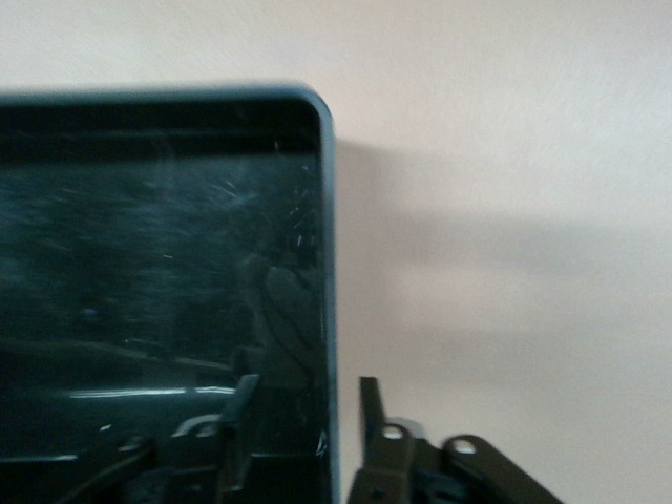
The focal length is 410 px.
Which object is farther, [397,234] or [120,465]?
[397,234]

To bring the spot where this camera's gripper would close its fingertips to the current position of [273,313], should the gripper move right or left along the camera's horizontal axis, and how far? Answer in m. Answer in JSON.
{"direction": "left", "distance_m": 0.029}

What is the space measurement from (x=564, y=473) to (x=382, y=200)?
0.771 ft

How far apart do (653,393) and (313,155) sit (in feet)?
0.91

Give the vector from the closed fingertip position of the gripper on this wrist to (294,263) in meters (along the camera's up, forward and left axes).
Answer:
(0.054, 0.078, 0.015)

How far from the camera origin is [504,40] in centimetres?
22.3

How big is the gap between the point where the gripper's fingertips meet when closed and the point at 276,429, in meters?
0.12

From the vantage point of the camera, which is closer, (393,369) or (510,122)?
(510,122)

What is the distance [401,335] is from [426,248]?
0.193 feet

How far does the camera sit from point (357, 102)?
9.04 inches

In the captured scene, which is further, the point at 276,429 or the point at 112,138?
the point at 276,429

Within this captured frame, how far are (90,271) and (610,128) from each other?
12.55 inches

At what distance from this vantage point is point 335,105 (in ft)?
0.76

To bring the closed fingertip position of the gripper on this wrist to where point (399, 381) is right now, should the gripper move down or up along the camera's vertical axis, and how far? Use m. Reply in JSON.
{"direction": "down", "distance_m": 0.025}

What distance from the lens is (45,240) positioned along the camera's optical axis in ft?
0.79

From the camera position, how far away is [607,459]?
0.28 metres

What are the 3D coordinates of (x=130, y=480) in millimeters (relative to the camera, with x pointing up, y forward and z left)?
(-57, 102, 53)

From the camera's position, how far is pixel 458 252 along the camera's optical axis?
0.25m

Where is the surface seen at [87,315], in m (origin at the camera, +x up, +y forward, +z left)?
(-0.038, 0.248, 0.154)

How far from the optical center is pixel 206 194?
0.768ft

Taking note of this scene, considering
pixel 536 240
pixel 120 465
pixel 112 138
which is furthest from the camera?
pixel 536 240

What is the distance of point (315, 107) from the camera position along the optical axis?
16.1cm

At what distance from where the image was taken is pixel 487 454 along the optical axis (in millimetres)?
106

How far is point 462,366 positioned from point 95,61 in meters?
0.29

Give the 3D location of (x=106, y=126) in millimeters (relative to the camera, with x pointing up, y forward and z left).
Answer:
(66, 210, 121)

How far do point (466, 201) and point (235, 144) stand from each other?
5.45 inches

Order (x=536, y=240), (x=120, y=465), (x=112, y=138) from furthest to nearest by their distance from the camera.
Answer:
1. (x=536, y=240)
2. (x=112, y=138)
3. (x=120, y=465)
